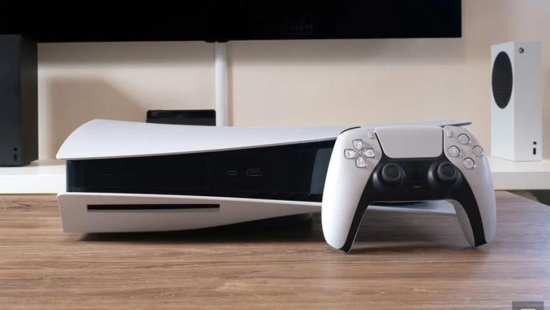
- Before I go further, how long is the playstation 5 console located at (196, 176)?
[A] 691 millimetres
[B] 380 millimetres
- [B]
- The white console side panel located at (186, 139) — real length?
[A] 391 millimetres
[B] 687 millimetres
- [A]
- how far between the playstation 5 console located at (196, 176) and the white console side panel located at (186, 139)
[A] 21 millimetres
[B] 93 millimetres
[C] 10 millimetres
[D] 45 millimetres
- [D]
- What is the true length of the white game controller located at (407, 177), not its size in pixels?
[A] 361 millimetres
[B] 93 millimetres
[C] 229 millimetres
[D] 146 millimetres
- [D]
